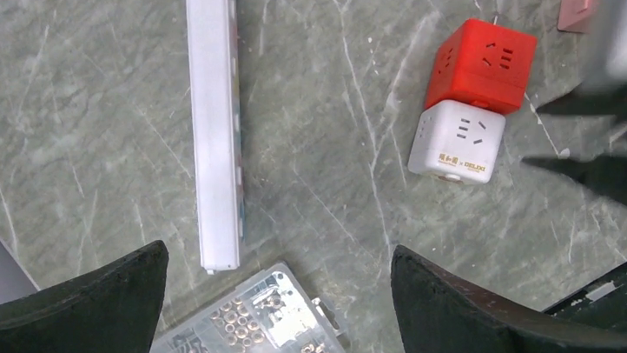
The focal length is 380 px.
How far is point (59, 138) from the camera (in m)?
0.36
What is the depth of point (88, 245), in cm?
36.9
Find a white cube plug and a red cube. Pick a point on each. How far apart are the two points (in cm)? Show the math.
White cube plug: pixel (459, 130), depth ≈ 29.8 cm
Red cube: pixel (480, 76), depth ≈ 28.9 cm
Difference in the image plane ≈ 4.3 cm
Depth difference = 29.8 − 28.9 = 0.9 cm
Straight-line distance = √(difference in the image plane² + depth difference²) = √(4.3² + 0.9²) = 4.4 cm
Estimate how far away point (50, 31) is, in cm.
34.3
